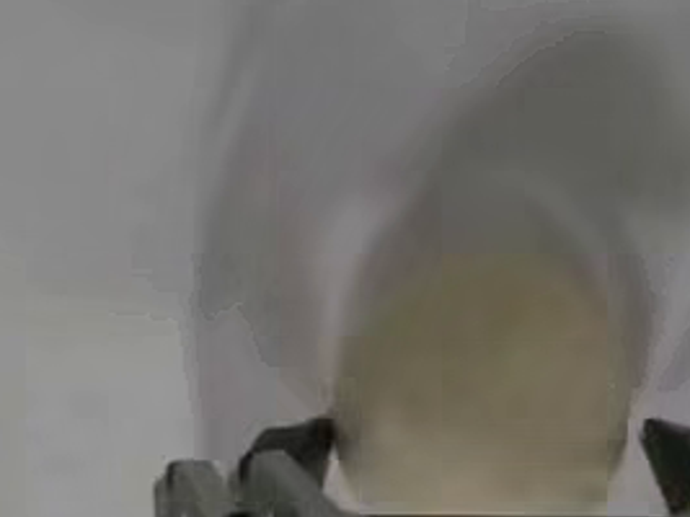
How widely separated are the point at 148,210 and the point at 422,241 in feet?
0.259

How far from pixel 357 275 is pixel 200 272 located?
0.045 metres

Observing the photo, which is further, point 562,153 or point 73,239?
point 73,239

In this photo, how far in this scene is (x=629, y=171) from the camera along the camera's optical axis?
22.6 cm

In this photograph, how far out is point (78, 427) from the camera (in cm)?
26.2

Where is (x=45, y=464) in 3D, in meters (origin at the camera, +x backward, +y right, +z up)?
(-0.266, -0.088, -0.061)

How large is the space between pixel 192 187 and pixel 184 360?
0.166 feet

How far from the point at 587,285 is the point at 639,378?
0.108 feet

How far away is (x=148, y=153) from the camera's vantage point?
24.7 cm

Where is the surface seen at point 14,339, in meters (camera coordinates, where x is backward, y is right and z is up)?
(-0.261, -0.095, -0.024)

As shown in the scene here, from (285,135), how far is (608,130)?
89 mm

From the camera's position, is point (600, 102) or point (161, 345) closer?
point (600, 102)

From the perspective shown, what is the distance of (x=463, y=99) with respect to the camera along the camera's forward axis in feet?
0.747

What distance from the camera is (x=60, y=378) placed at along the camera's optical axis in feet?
0.856

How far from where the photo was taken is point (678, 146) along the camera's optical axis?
0.224 m

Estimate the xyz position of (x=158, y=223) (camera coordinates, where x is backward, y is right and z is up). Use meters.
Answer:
(-0.250, -0.052, 0.010)

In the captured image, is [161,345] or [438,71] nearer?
[438,71]

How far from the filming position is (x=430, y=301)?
0.819ft

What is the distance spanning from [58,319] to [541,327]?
0.141 m

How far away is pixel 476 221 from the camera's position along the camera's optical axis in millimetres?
235

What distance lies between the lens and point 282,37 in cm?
23.2
